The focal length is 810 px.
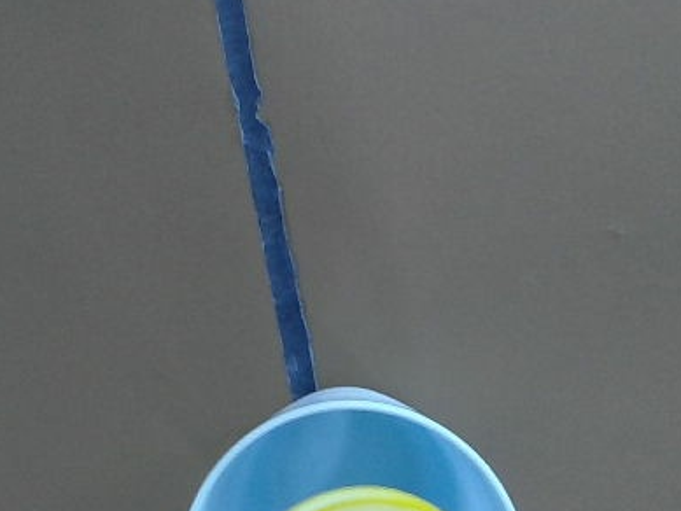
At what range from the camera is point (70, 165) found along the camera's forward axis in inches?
10.42

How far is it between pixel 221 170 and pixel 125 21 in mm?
59

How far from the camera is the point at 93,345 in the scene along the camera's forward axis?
0.265 meters

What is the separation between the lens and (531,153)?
0.264 m

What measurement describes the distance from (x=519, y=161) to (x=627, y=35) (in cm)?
5.3

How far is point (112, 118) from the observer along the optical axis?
0.867 feet

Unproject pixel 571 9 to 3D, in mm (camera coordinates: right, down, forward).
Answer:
(74, -79, 264)

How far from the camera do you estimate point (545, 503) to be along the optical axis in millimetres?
265

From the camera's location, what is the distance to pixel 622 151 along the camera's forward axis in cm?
26.4

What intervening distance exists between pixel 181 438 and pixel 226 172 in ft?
0.291

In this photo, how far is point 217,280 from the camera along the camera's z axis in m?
0.265

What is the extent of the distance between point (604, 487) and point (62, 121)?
213 millimetres

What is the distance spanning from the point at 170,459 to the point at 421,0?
171 mm

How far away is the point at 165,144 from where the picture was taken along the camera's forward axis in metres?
0.264

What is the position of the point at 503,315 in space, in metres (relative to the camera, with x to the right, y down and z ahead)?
(0.052, 0.019, 0.265)

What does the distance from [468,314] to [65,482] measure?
14.4 centimetres

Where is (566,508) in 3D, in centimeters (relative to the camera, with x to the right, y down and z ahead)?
(7.2, 8.1, 26.5)

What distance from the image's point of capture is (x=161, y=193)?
265 millimetres
